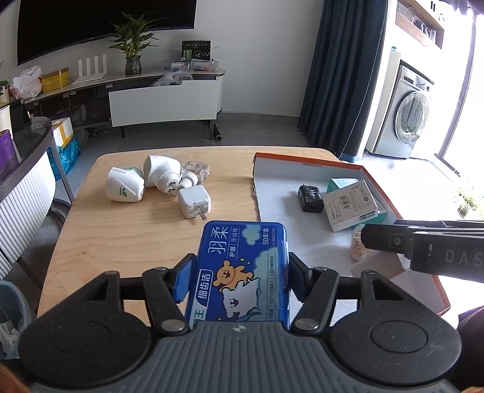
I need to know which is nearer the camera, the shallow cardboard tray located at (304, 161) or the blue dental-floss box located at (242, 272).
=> The blue dental-floss box
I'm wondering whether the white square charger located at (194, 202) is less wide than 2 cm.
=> No
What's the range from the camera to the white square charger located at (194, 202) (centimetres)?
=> 30.3 cm
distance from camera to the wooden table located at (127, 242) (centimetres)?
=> 27.1 cm
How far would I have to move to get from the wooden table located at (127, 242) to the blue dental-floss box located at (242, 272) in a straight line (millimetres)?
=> 208 mm
